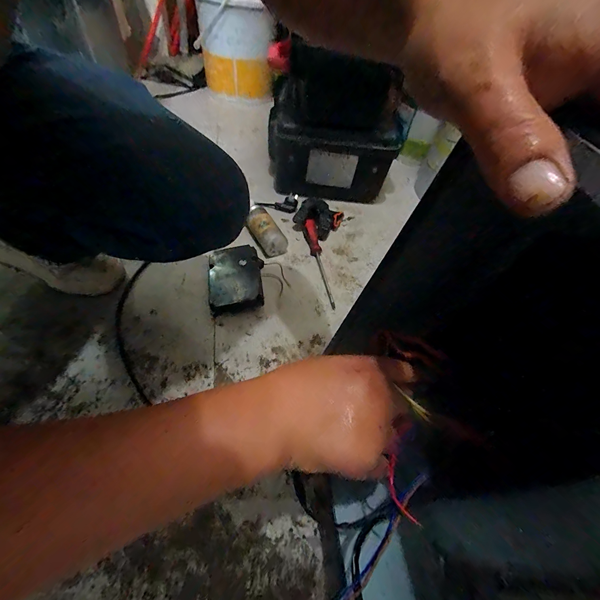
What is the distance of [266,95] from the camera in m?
1.059

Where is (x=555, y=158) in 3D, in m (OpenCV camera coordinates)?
(0.073, -0.040, 0.084)

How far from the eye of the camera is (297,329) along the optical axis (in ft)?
1.791

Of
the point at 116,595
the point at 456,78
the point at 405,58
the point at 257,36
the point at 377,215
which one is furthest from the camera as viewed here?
the point at 257,36

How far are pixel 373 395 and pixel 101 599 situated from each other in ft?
1.269

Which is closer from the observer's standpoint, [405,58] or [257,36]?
[405,58]

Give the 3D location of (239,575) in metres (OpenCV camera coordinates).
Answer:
(-0.069, 0.316, 0.337)

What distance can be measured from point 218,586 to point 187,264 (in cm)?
49.8

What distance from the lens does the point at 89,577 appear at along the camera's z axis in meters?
0.323

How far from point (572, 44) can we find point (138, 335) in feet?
1.871

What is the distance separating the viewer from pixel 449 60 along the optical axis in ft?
0.326

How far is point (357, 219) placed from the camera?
76.4 cm

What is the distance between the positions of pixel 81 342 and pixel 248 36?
1.082 meters

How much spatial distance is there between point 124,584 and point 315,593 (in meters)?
0.210

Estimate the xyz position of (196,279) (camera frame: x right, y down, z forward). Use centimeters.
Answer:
(-20.8, -4.1, 59.2)

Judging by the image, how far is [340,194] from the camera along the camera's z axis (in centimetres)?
79.3

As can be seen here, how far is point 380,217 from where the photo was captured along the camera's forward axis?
759 millimetres

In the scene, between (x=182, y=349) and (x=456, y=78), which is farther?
(x=182, y=349)

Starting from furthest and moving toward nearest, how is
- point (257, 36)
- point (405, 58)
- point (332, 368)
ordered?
point (257, 36), point (332, 368), point (405, 58)

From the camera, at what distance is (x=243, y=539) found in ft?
1.171

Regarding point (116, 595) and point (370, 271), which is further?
point (370, 271)

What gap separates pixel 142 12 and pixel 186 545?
1875 mm

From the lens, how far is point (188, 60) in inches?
52.85
